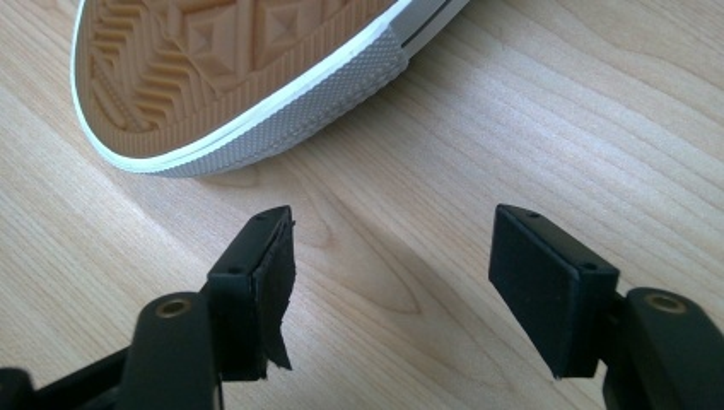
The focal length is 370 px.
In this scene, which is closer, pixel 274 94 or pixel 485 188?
pixel 274 94

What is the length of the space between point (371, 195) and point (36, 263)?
0.436ft

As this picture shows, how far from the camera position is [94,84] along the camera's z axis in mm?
116

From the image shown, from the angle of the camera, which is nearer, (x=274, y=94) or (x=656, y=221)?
(x=274, y=94)

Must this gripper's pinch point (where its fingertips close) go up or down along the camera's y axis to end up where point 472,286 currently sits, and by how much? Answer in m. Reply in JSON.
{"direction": "down", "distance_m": 0.020}

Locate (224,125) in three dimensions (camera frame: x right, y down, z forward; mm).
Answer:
(-35, -21, 95)

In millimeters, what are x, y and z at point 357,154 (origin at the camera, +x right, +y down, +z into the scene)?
(-1, -19, 139)

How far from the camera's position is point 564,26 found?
13.9 cm

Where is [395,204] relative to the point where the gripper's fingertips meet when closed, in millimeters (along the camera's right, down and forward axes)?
(4, -9, 24)

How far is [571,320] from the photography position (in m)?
0.069

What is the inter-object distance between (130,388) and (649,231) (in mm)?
154

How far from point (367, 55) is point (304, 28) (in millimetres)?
17

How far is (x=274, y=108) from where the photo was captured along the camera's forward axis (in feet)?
0.294

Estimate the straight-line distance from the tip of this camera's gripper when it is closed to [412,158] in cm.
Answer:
3.8

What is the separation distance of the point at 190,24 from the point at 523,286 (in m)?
0.107

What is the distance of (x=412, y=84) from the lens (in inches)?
5.54

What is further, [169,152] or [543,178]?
[543,178]

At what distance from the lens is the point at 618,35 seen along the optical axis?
137 millimetres

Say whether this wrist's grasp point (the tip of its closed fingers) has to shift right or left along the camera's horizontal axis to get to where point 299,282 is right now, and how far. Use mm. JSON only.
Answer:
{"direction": "left", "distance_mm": 31}

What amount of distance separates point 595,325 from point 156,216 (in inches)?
5.66

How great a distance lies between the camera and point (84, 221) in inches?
5.66

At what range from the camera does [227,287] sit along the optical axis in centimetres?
6.7

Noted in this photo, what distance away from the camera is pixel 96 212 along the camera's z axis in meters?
0.144

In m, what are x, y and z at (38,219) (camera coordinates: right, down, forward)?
(-0.127, 0.005, 0.145)

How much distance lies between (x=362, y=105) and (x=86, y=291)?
127 mm
